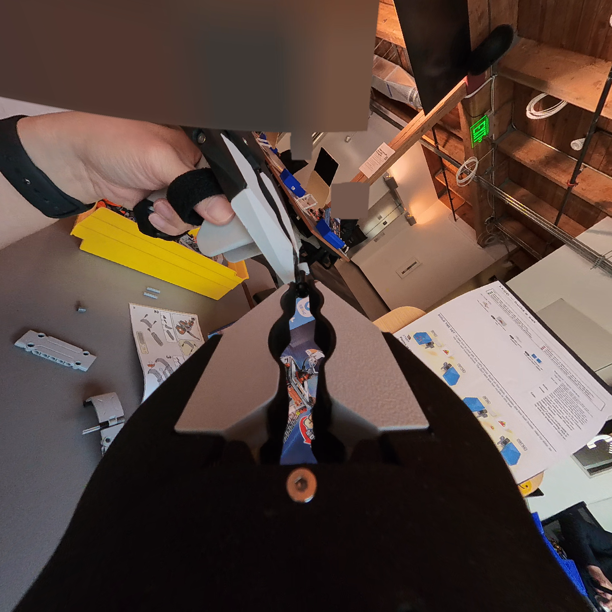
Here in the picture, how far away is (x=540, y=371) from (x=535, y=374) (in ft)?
0.05

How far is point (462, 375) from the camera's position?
0.45 m

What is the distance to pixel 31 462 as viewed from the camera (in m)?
0.24

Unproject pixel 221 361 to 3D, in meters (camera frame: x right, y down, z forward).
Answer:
(-0.028, 0.018, 0.084)

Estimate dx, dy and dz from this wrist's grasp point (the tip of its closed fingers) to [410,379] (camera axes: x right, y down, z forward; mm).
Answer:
(33, 35, -76)

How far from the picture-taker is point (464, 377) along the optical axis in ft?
1.47

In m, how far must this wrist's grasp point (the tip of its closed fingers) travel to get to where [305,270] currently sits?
0.02

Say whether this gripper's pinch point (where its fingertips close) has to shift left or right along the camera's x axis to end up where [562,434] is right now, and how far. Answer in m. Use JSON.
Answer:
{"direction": "right", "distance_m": 0.394}

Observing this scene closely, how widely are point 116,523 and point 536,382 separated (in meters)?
0.57

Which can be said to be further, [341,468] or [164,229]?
[164,229]

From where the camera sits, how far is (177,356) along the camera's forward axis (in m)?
0.42

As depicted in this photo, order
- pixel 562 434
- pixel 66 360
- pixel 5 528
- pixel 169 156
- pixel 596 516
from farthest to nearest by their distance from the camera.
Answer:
pixel 596 516 → pixel 562 434 → pixel 66 360 → pixel 5 528 → pixel 169 156

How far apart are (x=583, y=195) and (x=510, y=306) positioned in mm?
4156

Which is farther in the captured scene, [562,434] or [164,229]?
[562,434]

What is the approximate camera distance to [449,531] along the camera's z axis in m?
0.04

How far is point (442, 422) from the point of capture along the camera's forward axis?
0.07 metres

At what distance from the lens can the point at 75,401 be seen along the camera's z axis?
11.65 inches

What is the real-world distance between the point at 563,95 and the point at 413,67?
4.713 feet

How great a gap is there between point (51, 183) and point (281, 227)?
0.16 m

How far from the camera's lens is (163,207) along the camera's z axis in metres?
0.19

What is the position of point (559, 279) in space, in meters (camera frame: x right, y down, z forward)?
(3.524, -0.374, 3.564)

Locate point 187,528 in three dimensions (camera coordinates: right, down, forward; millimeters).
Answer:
(-21, 39, 45)

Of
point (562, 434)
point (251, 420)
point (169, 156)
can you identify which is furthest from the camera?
point (562, 434)

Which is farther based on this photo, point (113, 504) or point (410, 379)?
point (410, 379)

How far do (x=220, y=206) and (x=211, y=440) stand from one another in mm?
141

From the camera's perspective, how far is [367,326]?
99 millimetres

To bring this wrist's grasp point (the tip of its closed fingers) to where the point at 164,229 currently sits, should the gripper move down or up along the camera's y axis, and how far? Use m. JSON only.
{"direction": "up", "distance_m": 0.049}
